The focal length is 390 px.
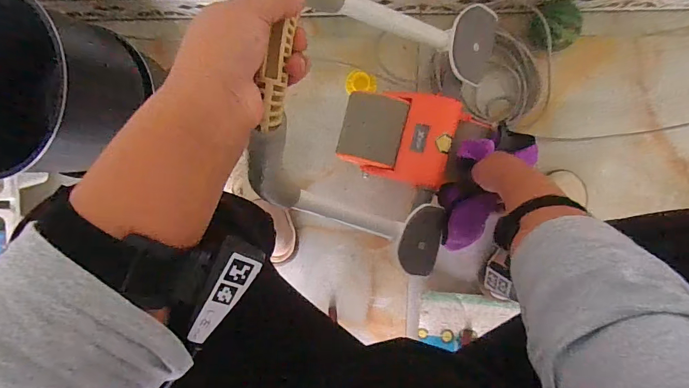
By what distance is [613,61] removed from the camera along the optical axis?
0.64m

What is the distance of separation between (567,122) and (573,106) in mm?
27

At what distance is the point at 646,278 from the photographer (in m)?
0.23

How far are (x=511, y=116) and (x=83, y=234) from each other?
2.073 ft

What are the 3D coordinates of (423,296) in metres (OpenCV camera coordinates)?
(0.141, 0.181, 0.683)

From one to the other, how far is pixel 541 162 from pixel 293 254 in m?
0.48

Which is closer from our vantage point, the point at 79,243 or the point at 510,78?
the point at 79,243

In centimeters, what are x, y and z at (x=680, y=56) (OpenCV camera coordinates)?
(56.3, -23.0, 64.7)

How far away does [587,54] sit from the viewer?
0.64 m

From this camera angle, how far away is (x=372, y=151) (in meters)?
0.61

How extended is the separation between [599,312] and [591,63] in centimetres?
55.9

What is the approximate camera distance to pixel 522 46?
63.6 centimetres

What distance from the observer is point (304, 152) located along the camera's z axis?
72.1cm

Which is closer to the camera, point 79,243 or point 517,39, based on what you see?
point 79,243

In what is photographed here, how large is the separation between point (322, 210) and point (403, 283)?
0.29m

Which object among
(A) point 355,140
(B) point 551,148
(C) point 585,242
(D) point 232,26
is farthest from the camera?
(B) point 551,148

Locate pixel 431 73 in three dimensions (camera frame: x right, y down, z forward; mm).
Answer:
(150, -207, 663)

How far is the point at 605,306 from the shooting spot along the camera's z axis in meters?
0.24

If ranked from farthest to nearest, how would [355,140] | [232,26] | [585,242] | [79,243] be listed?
[355,140], [585,242], [232,26], [79,243]

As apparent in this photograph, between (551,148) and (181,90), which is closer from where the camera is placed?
(181,90)

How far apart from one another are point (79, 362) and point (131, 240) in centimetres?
6.5

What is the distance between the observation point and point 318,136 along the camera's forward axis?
2.366 ft

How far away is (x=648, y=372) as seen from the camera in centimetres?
18.8
